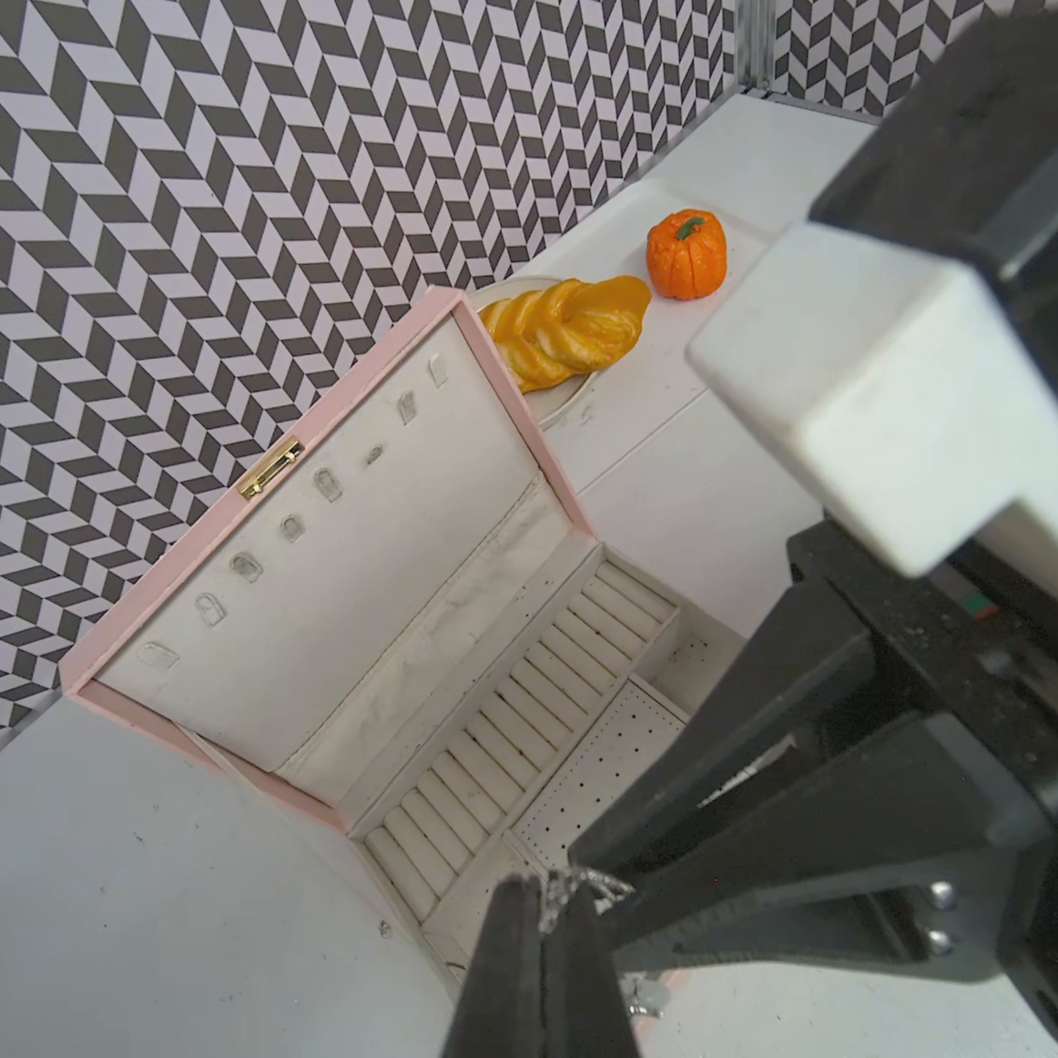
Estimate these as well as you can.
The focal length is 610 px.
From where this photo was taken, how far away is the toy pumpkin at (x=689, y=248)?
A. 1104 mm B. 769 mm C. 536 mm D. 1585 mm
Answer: C
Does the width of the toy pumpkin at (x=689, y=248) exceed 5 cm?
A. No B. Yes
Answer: B
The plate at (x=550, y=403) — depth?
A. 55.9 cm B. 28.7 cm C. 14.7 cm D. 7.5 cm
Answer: A
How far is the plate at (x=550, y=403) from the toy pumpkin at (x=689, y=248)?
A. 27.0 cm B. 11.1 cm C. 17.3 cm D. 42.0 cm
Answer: C
